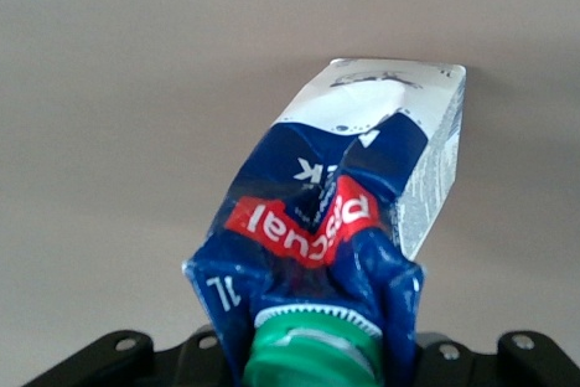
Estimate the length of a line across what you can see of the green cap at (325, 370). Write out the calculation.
Real size ≈ 2.8 cm
Endpoints: (244, 370), (381, 370)
Size in the image = 381 − 244 = 137 px
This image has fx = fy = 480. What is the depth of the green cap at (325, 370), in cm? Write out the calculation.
Depth = focal length × real size ÷ size in the image = 480 × 2.8 ÷ 137 = 9.8 cm
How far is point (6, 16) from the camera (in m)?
0.295
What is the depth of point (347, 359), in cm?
9.5
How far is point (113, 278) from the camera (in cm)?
36.4
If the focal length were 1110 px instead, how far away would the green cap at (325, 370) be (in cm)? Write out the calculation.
Depth = focal length × real size ÷ size in the image = 1110 × 2.8 ÷ 137 = 22.7 cm
